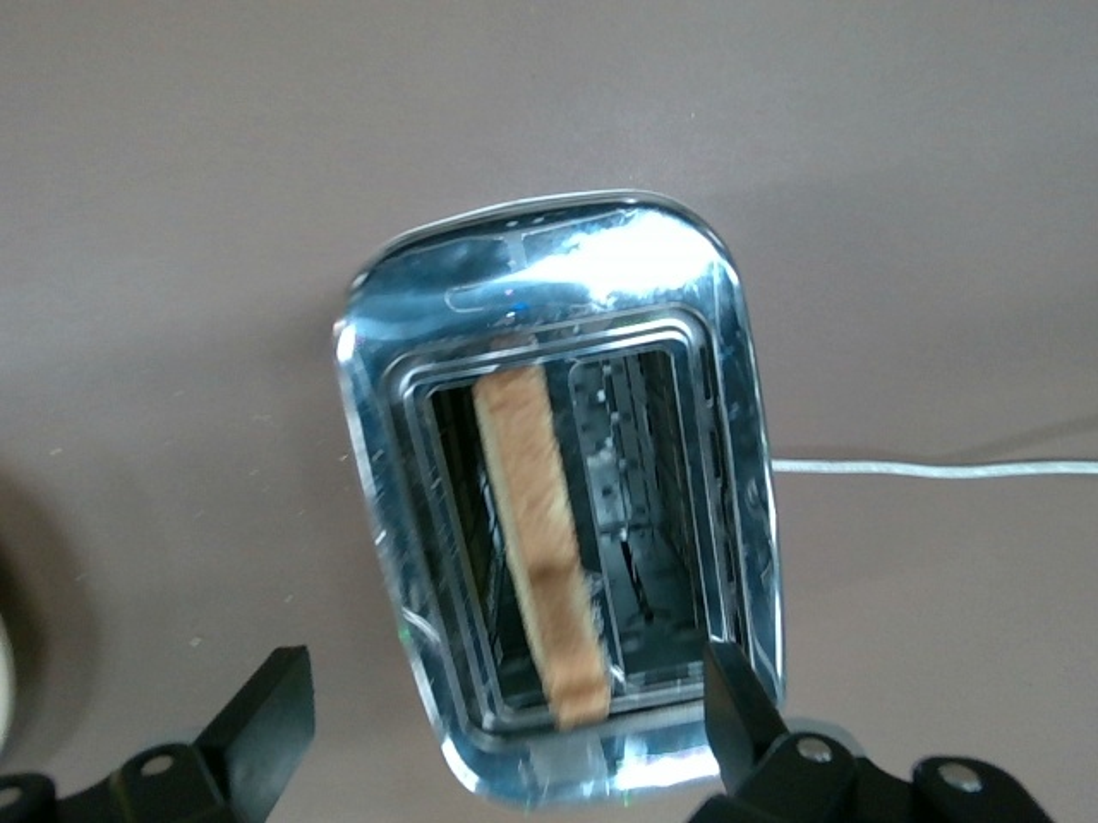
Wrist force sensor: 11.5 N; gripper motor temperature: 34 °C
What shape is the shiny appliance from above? It is a rectangle with rounded corners.
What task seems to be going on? Making toast
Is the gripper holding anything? No, its jaws are open and nothing is held between them.
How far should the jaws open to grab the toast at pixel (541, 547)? 2.6 cm
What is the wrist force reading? 11.5 N
